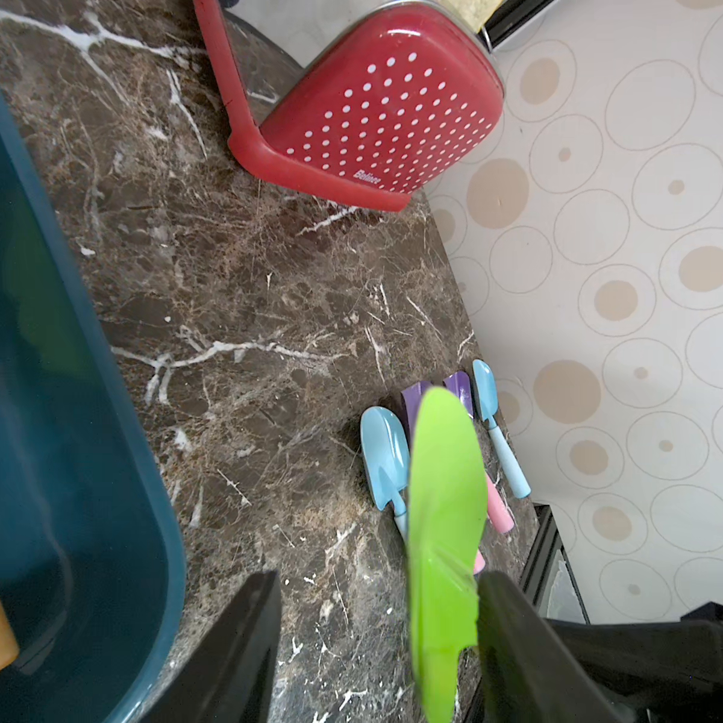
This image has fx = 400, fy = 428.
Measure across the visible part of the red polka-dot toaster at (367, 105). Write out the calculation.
Real size ≈ 26.7 cm
Edge pixels: (226, 105), (501, 105)
Apparent size = 501 − 226 = 275 px
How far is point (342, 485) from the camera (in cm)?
35.8
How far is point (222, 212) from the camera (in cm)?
33.6
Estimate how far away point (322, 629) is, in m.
0.30
